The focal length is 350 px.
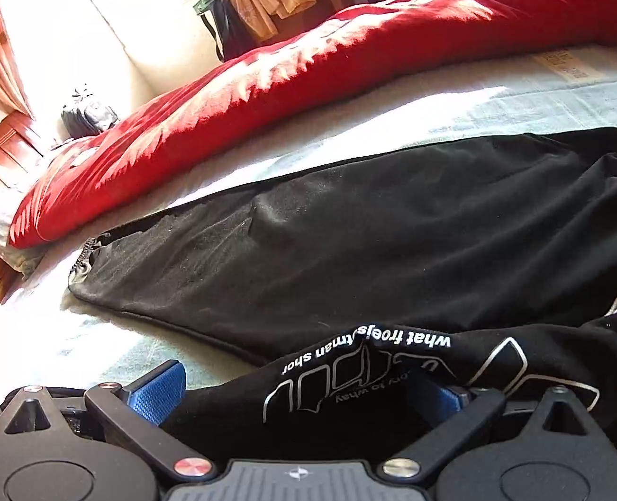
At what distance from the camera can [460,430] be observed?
64 millimetres

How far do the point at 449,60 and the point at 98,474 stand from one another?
61.9 centimetres

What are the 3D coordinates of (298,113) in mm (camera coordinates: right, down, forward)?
(-17, -241, 590)

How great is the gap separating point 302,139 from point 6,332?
0.881 meters

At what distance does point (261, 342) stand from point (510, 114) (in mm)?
364

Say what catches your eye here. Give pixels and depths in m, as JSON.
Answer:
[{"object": "red duvet", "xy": [358, 53], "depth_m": 0.495}]

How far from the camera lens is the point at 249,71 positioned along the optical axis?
62.8cm

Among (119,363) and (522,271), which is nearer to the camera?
(522,271)

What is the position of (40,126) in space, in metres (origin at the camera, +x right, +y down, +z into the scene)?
(-1.292, -0.646, 1.279)

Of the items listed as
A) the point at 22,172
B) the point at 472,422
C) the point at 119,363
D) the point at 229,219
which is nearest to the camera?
the point at 472,422

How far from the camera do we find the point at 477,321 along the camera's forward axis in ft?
0.576

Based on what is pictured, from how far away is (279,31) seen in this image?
1450mm

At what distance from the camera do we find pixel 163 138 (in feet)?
2.099

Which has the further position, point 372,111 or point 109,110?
point 109,110

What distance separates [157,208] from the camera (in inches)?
23.90

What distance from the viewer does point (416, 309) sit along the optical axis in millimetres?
211

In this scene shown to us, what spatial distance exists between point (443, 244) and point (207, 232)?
286 millimetres

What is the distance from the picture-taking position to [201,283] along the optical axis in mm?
357
